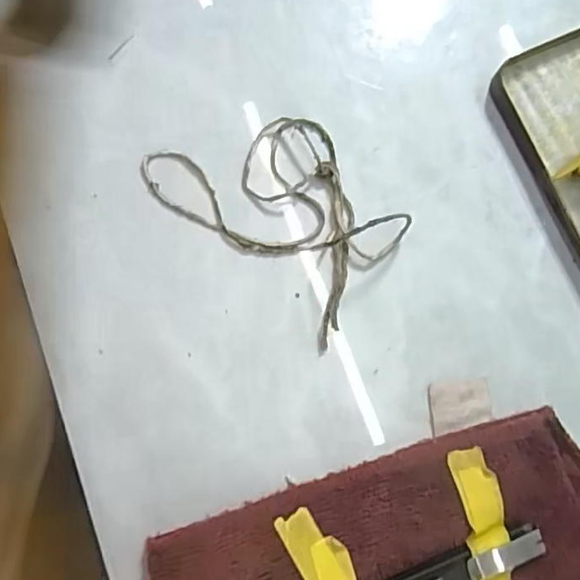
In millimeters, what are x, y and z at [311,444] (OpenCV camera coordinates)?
(10, 70, 267)

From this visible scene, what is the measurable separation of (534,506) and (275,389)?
0.126 meters

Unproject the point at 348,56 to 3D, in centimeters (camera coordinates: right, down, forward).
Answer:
(3.3, -13.0, 29.0)

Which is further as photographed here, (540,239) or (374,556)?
(540,239)

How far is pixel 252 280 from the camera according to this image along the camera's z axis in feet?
0.894

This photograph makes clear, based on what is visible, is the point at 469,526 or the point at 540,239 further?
the point at 540,239

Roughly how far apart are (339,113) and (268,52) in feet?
0.171

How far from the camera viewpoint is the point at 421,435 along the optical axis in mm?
269

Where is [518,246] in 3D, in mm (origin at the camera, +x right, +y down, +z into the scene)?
(117, -24, 280)

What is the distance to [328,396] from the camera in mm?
270

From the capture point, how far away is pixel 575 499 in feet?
0.854

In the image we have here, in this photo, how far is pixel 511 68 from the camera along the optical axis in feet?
0.939

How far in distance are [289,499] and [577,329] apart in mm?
164

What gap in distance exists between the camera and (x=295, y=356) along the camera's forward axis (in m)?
0.272

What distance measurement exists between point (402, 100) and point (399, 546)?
218mm

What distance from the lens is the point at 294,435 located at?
0.268 meters

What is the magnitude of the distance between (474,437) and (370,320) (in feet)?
0.230

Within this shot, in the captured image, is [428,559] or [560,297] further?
[560,297]

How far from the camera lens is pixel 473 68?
0.955 ft

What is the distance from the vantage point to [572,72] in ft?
0.933

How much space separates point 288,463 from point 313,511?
0.023 metres
